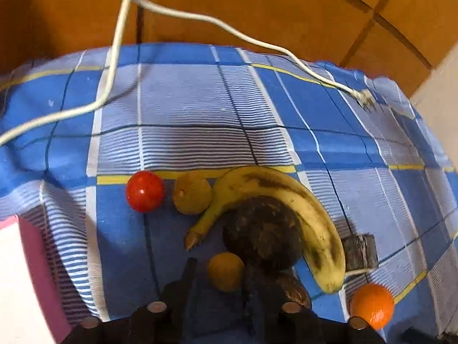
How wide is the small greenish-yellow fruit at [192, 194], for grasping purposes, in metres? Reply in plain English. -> A gripper closing on the small greenish-yellow fruit at [192, 194] needs an opening of about 0.025 m.
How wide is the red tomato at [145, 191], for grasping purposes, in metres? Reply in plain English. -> A gripper closing on the red tomato at [145, 191] needs an opening of about 0.025 m.
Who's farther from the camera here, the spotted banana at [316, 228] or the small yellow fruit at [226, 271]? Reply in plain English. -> Between the spotted banana at [316, 228] and the small yellow fruit at [226, 271], the object deeper in the scene is the spotted banana.
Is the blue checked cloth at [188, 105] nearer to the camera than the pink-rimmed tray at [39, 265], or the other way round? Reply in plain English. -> Between the blue checked cloth at [188, 105] and the pink-rimmed tray at [39, 265], the nearer to the camera turns out to be the pink-rimmed tray.
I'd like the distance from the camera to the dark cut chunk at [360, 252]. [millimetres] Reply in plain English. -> The dark cut chunk at [360, 252] sits 139 mm from the camera.
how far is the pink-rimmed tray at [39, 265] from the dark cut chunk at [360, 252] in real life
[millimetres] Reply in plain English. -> The segment joining the dark cut chunk at [360, 252] and the pink-rimmed tray at [39, 265] has a length of 207 mm.
